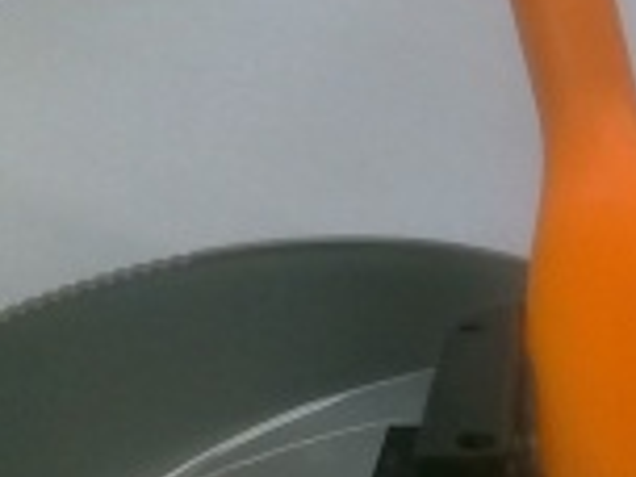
Find the depth of the spot at pixel <294, 77>. Give it in cm. Answer in a sentence.
Answer:
The depth is 31.3cm.
how about the stick at <608, 341>, is it farther than 6cm from the camera
Write 1 for yes and 0 for no.
Answer:
1
What distance is the pan at <77, 449> from the camera at in cm? Answer in a sentence.
Answer:
It's about 17.7cm away.
